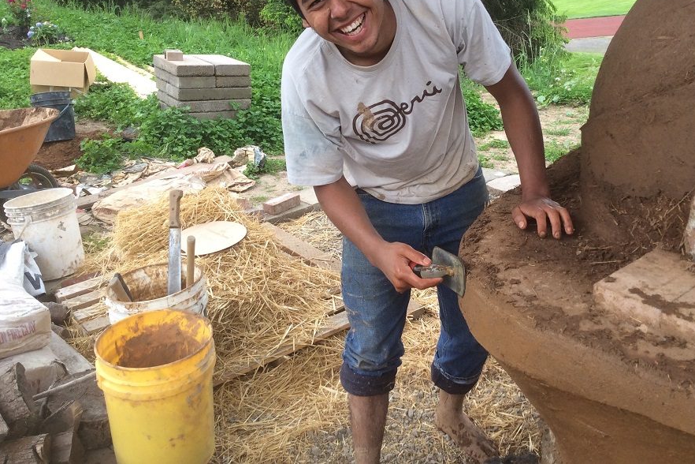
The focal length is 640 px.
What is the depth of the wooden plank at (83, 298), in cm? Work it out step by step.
Endpoints: (66, 306), (104, 293)
Real size ≈ 22.6 cm
Size in the image = √((104 − 66)² + (306 − 293)²) = 40 px
Depth = focal length × real size / size in the image = 640 × 22.6 / 40 = 361.6 cm
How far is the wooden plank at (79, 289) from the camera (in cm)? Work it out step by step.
Endpoints: (55, 296), (104, 280)
Real size ≈ 30.0 cm
Size in the image = √((104 − 55)² + (296 − 280)²) = 52 px
Depth = focal length × real size / size in the image = 640 × 30.0 / 52 = 369.2 cm
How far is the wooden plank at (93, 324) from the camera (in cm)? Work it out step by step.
Endpoints: (82, 329), (108, 318)
Real size ≈ 14.6 cm
Size in the image = √((108 − 82)² + (329 − 318)²) = 28 px
Depth = focal length × real size / size in the image = 640 × 14.6 / 28 = 333.7 cm
